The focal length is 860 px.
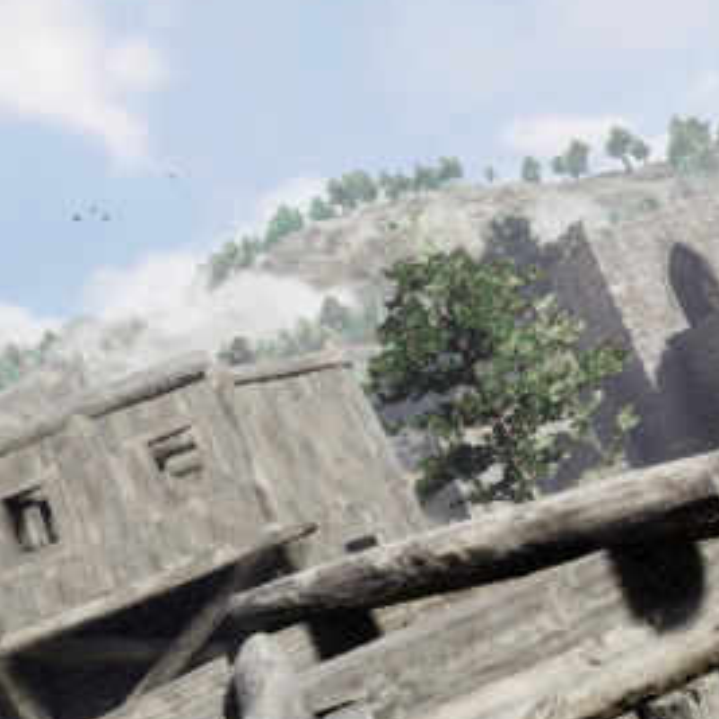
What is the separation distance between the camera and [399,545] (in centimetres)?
628

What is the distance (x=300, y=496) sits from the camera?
15.7 meters

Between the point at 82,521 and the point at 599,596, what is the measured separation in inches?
392

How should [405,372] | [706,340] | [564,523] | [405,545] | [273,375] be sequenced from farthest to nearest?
[706,340] → [405,372] → [273,375] → [405,545] → [564,523]

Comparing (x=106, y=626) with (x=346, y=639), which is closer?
(x=346, y=639)

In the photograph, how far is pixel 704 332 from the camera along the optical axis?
27.6 m

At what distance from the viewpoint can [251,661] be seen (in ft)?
18.3

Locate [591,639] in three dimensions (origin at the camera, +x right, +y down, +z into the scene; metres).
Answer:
(1.30, 1.58, 4.86)

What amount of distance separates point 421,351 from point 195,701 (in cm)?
1176

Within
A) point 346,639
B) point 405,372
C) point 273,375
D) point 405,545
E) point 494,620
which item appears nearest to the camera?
point 494,620

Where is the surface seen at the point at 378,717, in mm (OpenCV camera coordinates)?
(100, 1910, 4600)

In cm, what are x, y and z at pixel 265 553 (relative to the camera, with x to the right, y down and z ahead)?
(-145, 300, 1331)

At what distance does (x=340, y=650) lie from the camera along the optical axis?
703 cm

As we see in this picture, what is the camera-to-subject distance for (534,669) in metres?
4.77

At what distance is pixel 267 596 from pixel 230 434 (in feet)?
20.9

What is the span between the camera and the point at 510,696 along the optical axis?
468 centimetres

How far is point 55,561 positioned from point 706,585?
10.4 m

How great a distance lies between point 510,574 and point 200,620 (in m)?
9.06

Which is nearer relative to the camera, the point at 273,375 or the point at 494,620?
the point at 494,620

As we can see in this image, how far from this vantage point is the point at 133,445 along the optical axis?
13.4 meters

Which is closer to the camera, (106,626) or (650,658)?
(650,658)

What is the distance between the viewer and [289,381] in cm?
1629

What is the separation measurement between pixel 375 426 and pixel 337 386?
104 cm
